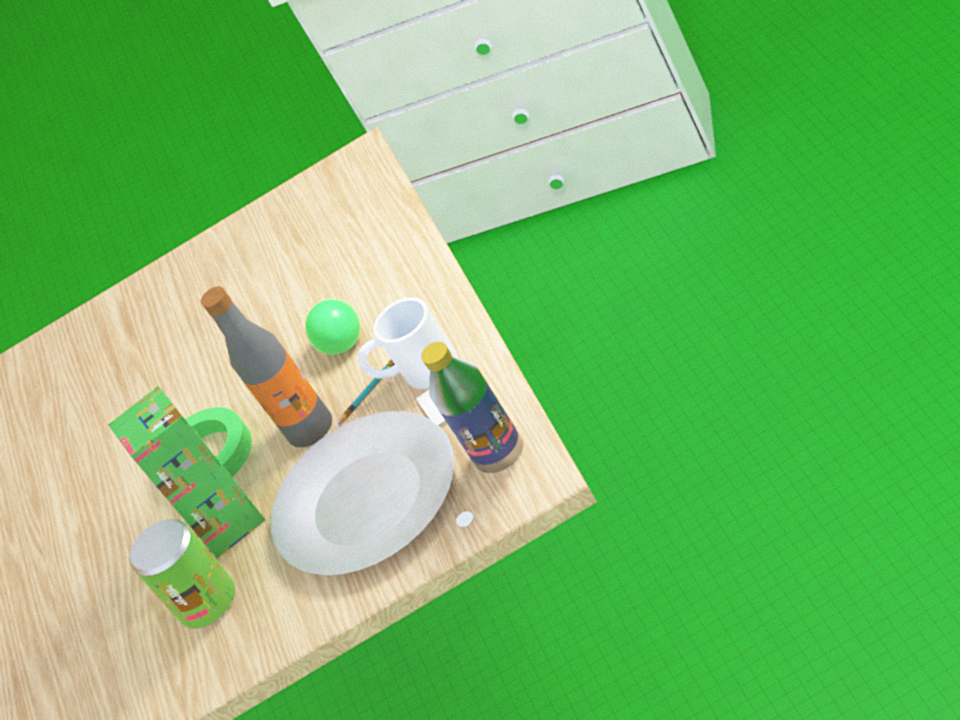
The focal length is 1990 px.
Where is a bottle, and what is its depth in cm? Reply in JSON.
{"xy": [471, 410], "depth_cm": 208.9}
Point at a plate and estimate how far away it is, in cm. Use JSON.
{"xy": [362, 493], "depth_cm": 221.5}
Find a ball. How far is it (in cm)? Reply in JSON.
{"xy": [332, 326], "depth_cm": 235.0}
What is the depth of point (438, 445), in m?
2.20
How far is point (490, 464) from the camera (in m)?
2.15
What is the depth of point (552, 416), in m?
3.24
